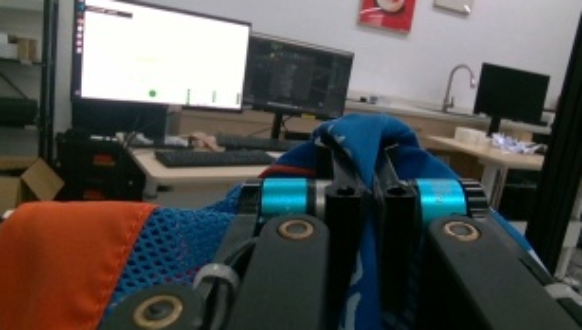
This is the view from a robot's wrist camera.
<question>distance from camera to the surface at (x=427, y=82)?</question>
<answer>11.2 feet.</answer>
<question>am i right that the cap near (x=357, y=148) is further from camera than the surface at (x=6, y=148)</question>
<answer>No.</answer>
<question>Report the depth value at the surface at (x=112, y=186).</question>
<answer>8.1 feet.</answer>
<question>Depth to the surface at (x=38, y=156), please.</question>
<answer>8.2 feet.</answer>
